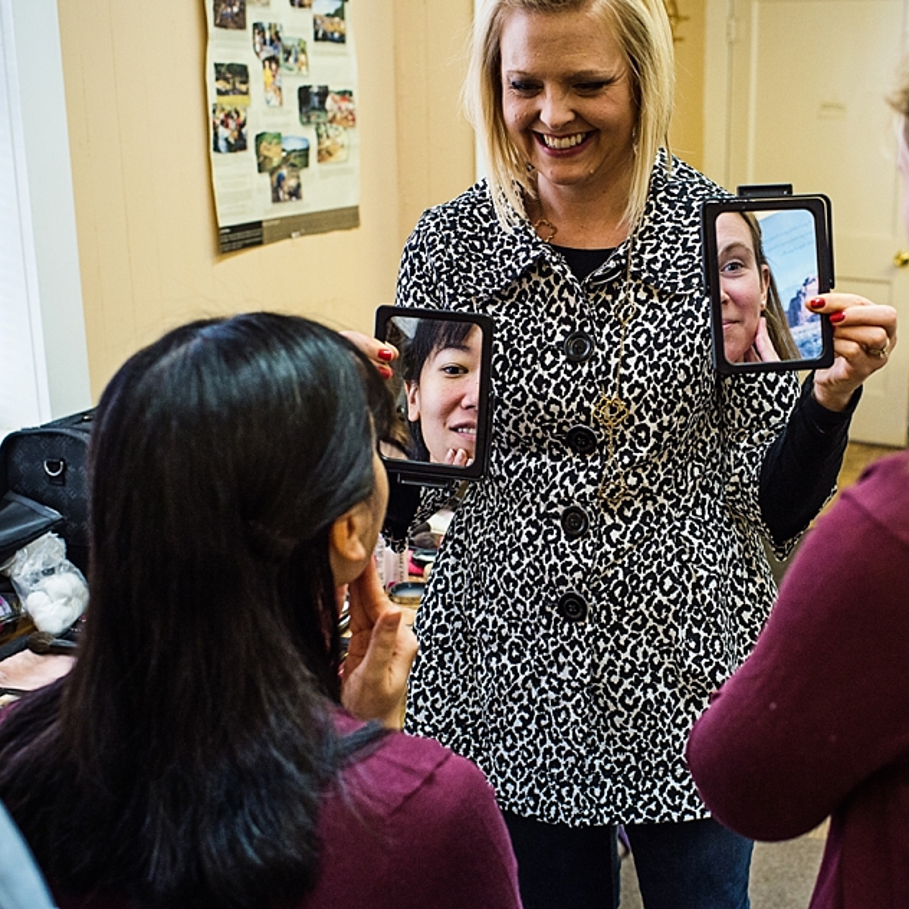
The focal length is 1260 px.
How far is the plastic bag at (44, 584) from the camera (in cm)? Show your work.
Edge pixels: (27, 544), (72, 624)
True size ≈ 12.9 cm
Size in the image = √((72 - 27)² + (624 - 544)²) = 92 px
Distance from the camera = focal length × true size / size in the image = 1260 × 12.9 / 92 = 176.7 cm
